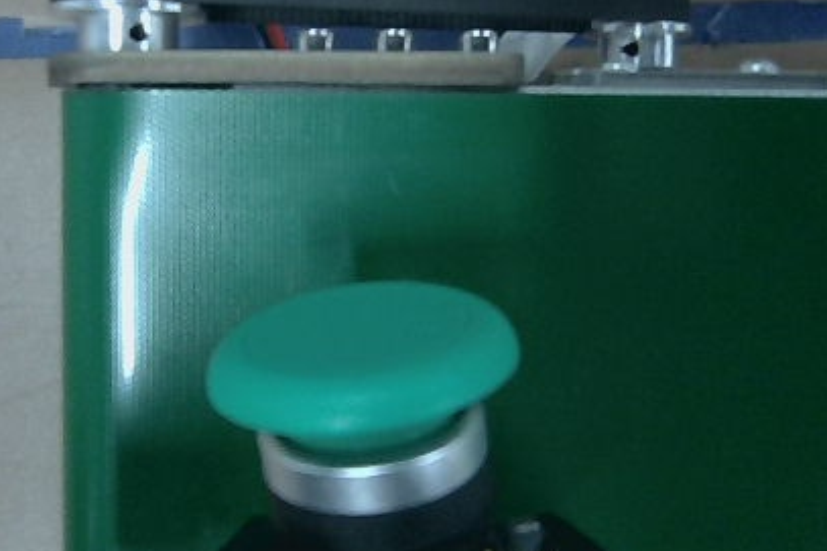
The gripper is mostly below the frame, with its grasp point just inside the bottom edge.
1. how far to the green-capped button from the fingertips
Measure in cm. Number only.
5.3
